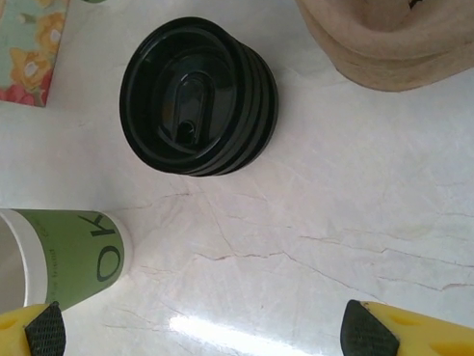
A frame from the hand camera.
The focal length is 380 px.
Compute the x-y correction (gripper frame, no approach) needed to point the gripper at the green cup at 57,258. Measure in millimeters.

Left by 92 mm, down by 81 mm

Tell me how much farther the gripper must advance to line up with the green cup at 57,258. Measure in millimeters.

Approximately 129 mm

